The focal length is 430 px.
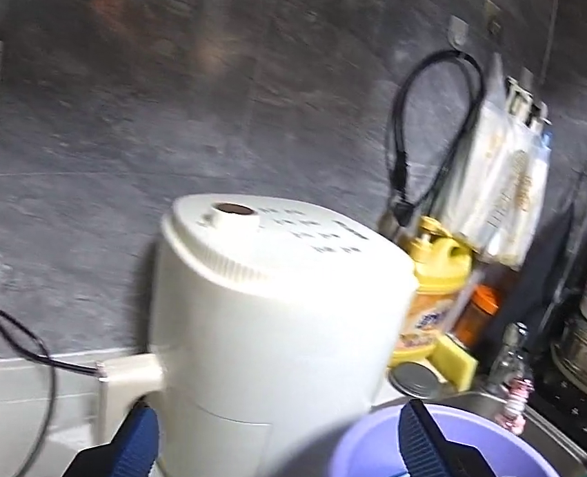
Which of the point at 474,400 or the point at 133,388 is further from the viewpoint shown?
the point at 474,400

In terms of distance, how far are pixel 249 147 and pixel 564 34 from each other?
699 mm

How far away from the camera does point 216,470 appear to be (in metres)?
0.310

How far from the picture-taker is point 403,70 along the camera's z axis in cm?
53.1

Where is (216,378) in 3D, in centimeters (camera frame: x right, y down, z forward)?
(-5.5, 9.9, 28.6)

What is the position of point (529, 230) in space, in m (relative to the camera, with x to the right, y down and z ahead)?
(0.416, -0.026, 0.671)

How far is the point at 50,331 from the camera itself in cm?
40.9

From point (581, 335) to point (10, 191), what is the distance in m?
0.816

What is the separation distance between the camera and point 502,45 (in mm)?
614

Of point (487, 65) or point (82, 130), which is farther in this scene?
point (487, 65)

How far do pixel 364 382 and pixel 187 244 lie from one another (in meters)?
0.182

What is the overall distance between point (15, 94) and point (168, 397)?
30.7cm

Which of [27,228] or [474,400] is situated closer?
[27,228]

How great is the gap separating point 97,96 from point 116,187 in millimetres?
95

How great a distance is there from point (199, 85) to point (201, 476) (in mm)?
371

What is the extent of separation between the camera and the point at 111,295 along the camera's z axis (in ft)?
1.437

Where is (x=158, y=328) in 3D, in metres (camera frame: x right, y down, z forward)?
(-0.117, 0.076, 0.349)

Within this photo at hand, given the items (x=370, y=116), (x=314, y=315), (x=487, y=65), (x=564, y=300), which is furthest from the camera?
(x=564, y=300)

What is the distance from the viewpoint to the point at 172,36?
37.1 centimetres

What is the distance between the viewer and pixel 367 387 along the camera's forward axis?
0.345 meters

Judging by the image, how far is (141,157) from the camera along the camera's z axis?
1.320 ft

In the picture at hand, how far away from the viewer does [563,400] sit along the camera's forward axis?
22.52 inches

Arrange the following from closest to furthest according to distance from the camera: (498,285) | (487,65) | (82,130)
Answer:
1. (82,130)
2. (487,65)
3. (498,285)
